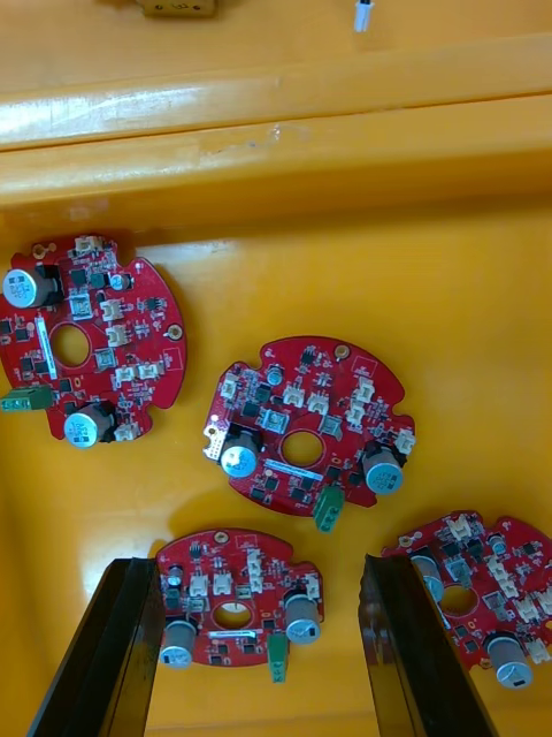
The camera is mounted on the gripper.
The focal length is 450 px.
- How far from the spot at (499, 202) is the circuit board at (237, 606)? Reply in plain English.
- That's roughly 0.226 m.
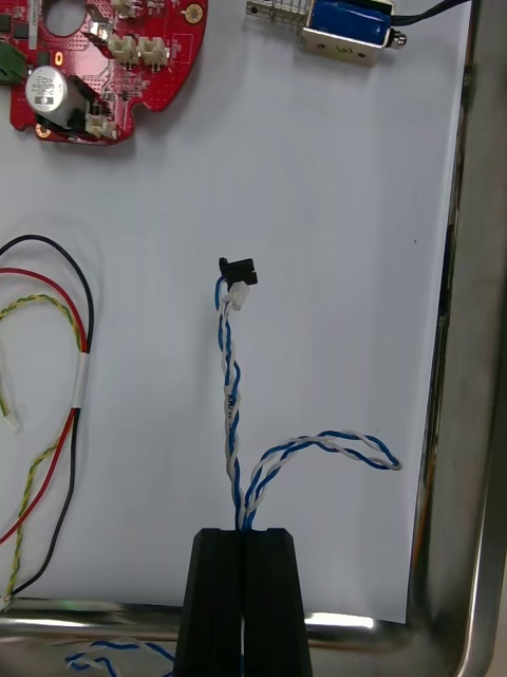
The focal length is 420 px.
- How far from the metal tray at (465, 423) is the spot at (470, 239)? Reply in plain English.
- That's roughly 0.071 m.
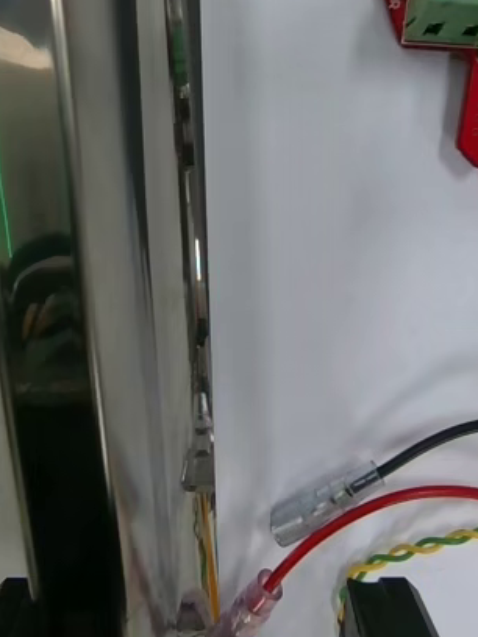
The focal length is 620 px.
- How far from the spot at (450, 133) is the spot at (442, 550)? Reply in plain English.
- That's roughly 0.076 m.
